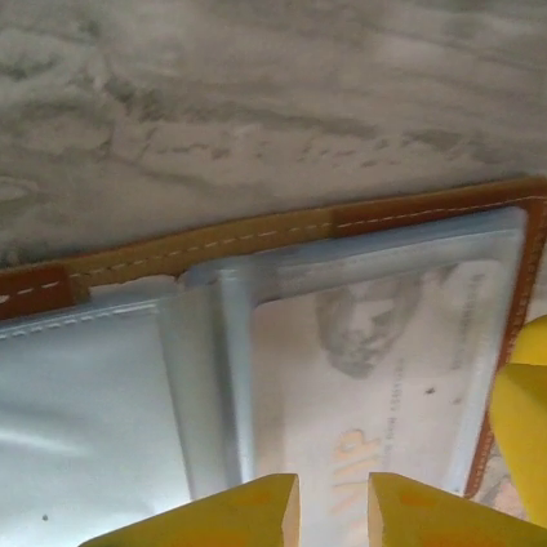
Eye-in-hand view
<question>Along the line the hand is pointing, how far ahead of the fingertips does the orange-brown leather card holder at 430,207 lie?</question>
<answer>Something like 1.2 inches.</answer>
<question>Alignment to the orange-brown leather card holder at 430,207, two components please: lateral and vertical.</question>
<answer>You'd go 0.7 inches to the right and 1.8 inches up.</answer>
